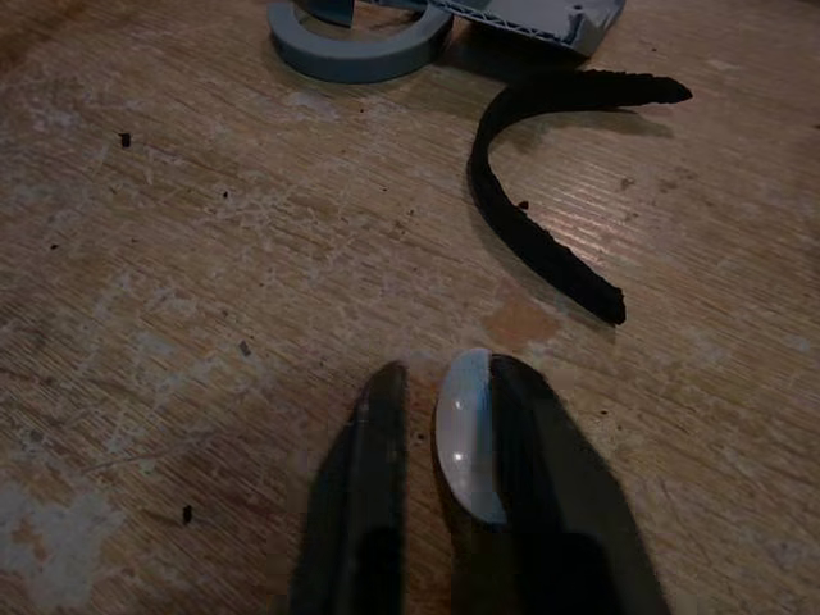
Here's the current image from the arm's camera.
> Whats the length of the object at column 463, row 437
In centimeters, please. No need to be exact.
3 centimetres
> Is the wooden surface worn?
Yes, it's scuffed and worn.
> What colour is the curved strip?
Black
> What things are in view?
A curved black strip, a small shiny white object, a grey plastic-looking item with a curved part, and small dark crumbs lie on a worn wooden surface, with dark gripper fingers in front.
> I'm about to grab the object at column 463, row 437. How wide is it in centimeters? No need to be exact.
1 centimetre
